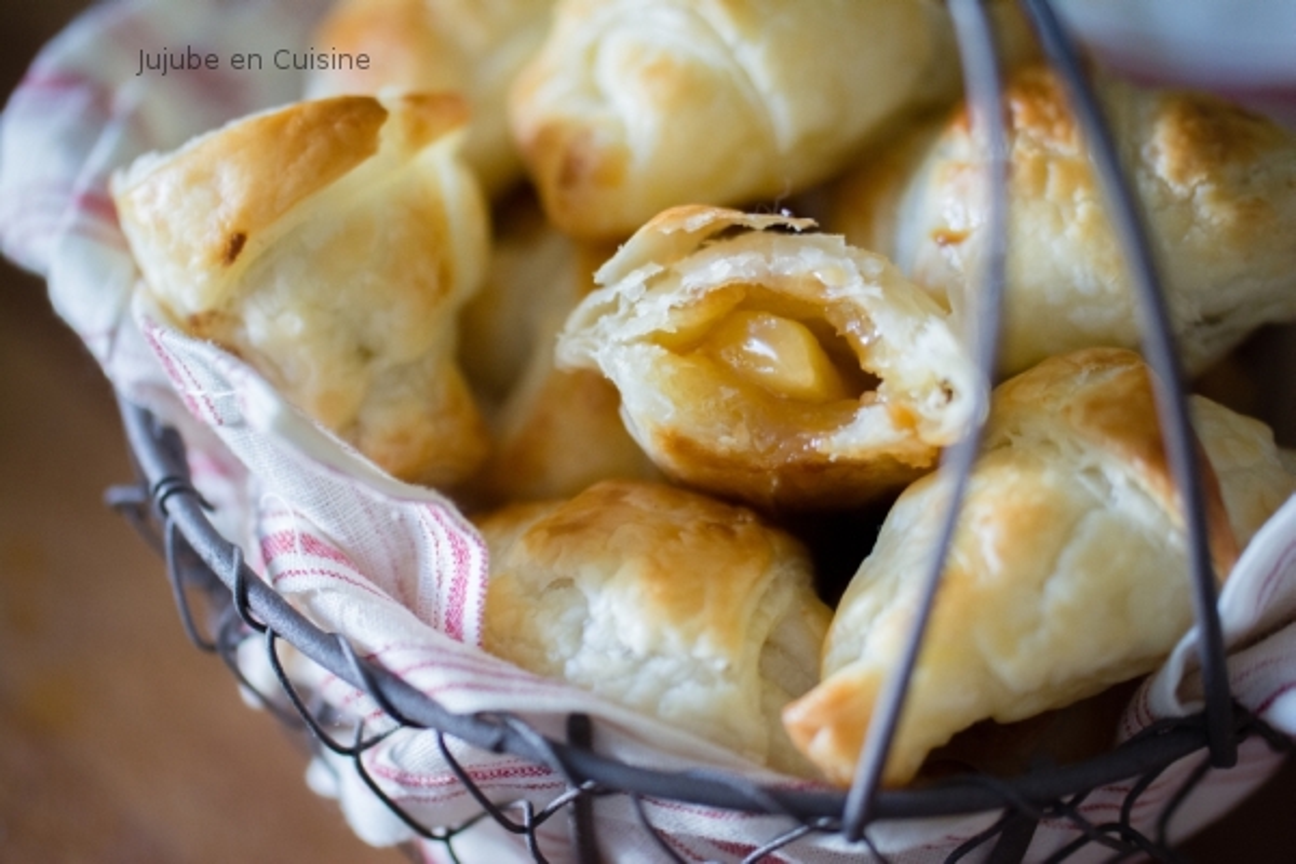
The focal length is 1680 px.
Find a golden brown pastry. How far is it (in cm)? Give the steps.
Location: (770, 359)
Edges: (588, 299), (964, 424)
Size in pixels = √((964 − 588)² + (424 − 299)²) = 396 px
Actual size ≈ 6.0 cm
Depth = focal length × actual size ÷ size in pixels = 1680 × 6.0 ÷ 396 = 25.5 cm
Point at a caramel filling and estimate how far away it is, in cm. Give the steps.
Location: (776, 357)
Edges: (713, 329), (856, 394)
Size in pixels = √((856 − 713)² + (394 − 329)²) = 157 px
Actual size ≈ 2.4 cm
Depth = focal length × actual size ÷ size in pixels = 1680 × 2.4 ÷ 157 = 25.7 cm
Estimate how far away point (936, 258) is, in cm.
27.5
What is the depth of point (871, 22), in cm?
29.3
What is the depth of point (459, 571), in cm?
25.1
